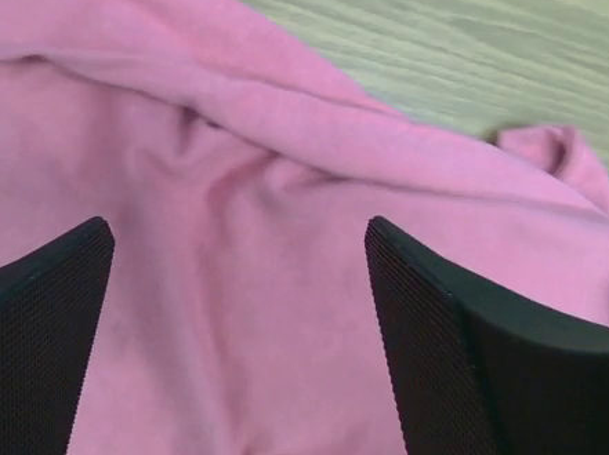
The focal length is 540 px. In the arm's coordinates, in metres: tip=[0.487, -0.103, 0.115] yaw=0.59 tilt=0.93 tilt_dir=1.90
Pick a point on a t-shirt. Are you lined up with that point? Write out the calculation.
T-shirt: at (227, 171)
Going straight down, the gripper lands at: (174, 201)
Error right in the image ≈ 0.026 m
Error up in the image ≈ 0.013 m
Image right, in the arm's axes = (cos(yaw), sin(yaw)) = (cos(0.59), sin(0.59)) = (0.831, 0.556)
Image up, in the arm's axes = (-sin(yaw), cos(yaw)) = (-0.556, 0.831)
Move = error right * image right + error up * image up = 0.026 * (0.831, 0.556) + 0.013 * (-0.556, 0.831) = (0.014, 0.025) m
Goal = tip + move = (0.487, -0.103) + (0.014, 0.025) = (0.501, -0.078) m
Distance to move = sqrt(0.014^2 + 0.025^2) = 0.029 m
Lined up (within 0.02 m)? 0.029 >= 0.02, so no
